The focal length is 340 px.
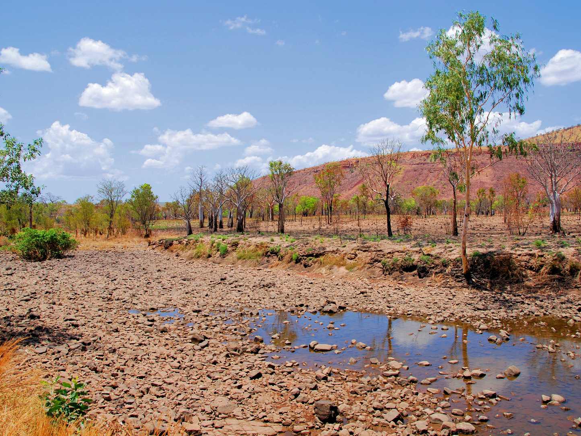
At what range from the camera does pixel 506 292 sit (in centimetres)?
1363

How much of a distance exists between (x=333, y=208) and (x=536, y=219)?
4182 centimetres

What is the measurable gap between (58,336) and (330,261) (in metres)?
13.6

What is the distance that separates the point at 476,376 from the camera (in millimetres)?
7247

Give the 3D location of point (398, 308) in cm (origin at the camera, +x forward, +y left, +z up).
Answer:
(1271, -407, -342)

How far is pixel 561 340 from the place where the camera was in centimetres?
928

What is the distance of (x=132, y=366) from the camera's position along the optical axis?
24.7 ft

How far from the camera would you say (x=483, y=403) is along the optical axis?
617 centimetres

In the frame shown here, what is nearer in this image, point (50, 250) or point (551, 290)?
point (551, 290)

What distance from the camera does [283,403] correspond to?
6336mm

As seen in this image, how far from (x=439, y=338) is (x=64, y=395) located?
8.96 m

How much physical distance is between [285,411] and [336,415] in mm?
901

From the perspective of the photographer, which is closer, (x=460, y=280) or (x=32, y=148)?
(x=32, y=148)

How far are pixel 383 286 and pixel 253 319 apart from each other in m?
6.84

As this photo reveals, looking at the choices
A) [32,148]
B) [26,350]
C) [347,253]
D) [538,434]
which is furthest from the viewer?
[347,253]

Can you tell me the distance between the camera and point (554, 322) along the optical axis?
10756mm

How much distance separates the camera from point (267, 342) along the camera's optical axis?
31.6 feet

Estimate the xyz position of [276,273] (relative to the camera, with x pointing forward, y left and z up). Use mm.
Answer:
(19791, 817, -3263)

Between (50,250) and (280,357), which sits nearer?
(280,357)

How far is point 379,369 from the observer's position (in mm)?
7723

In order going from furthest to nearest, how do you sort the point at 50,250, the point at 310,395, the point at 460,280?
the point at 50,250 → the point at 460,280 → the point at 310,395

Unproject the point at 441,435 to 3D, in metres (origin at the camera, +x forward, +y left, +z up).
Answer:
(5.29, -2.38, -3.42)

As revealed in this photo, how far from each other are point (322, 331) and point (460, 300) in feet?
20.4
